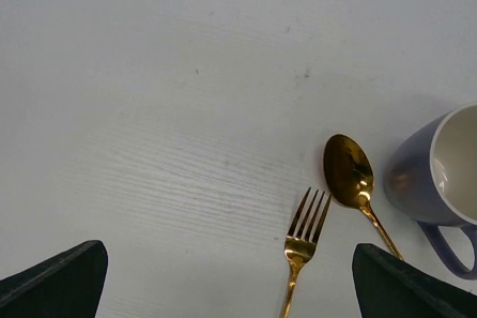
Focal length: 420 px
My fingers vs the fork at (301, 248): how far apart, left to right (cm)? Return JSON. Use signs: + is right.
=> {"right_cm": 5.2}
Give the straight-line distance between the upright mug at (475, 168) and the tool tip. I need it in cm. Return JSON.
=> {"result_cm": 25.4}
How far to the left or right of where the gripper is pointing is the spoon at (351, 168) (cm)? Return JSON. Count right as positive.
=> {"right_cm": 9.0}
Along the gripper's forward direction, how far do the fingertips have left to the fork at (301, 248) (cm)? Return JSON.
=> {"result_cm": 11.2}
